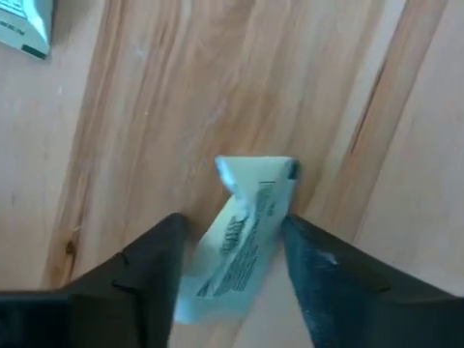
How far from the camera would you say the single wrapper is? That's 9.4 cm.
